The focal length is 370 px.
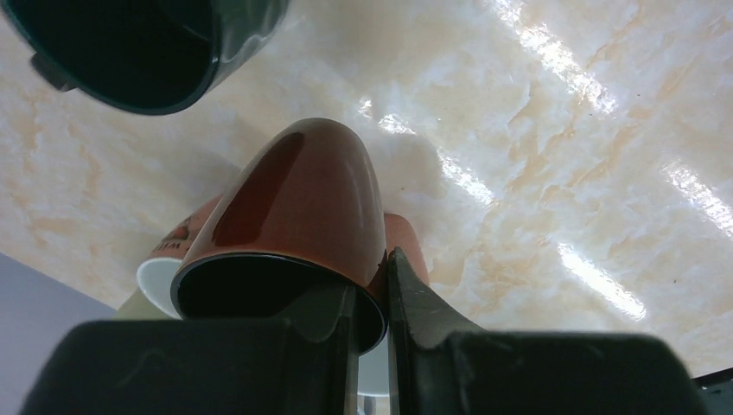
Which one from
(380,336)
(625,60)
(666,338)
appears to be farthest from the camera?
(666,338)

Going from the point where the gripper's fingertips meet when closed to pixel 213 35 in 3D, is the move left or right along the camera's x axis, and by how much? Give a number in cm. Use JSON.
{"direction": "left", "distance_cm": 5.6}

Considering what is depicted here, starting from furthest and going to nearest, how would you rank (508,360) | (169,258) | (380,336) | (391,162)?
(391,162) → (169,258) → (380,336) → (508,360)

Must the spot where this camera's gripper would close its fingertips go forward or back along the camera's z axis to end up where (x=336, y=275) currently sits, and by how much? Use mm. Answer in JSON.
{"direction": "back", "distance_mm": 47}

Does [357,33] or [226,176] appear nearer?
[357,33]

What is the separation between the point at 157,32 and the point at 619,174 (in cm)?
27.1

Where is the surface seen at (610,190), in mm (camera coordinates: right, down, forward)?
(150, -11, 233)

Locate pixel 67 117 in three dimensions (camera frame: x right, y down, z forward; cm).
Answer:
(-22.4, -6.7, 27.2)

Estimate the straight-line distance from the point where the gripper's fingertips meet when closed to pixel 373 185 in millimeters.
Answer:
28

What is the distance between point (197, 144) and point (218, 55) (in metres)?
0.150

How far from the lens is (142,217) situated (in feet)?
1.070

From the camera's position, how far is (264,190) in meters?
0.117

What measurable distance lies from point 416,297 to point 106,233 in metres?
0.367

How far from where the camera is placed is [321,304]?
87 mm

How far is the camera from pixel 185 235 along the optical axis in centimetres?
22.4

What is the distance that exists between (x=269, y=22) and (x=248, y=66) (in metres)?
0.053

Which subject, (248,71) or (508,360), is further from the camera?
(248,71)

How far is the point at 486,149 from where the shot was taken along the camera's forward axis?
0.231 m

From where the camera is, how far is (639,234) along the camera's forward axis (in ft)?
0.817

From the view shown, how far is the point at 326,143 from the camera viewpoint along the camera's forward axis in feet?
0.467

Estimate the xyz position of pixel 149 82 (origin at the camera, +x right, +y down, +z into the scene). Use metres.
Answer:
(-0.098, -0.055, 0.163)

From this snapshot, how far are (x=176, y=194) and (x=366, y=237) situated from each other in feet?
0.788

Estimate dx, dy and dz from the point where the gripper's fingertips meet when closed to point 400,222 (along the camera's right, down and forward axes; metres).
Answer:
(0.020, -0.009, 0.119)

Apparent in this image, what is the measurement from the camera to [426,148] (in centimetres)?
23.7

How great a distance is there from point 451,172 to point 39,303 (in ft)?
1.647

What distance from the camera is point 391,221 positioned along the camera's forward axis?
0.267 meters

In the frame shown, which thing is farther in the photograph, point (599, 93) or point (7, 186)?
point (7, 186)
